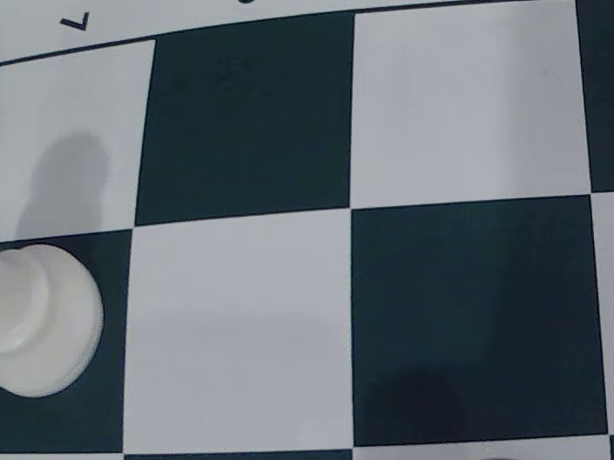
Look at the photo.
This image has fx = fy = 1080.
The distance between the lens and point column 130, row 68 is 18.6 centimetres.
Measured in 3D, the distance from point column 459, row 210 to point column 211, row 405 is 4.8 centimetres.
From where the picture was taken, point column 16, row 259 is about 15.7 centimetres away.
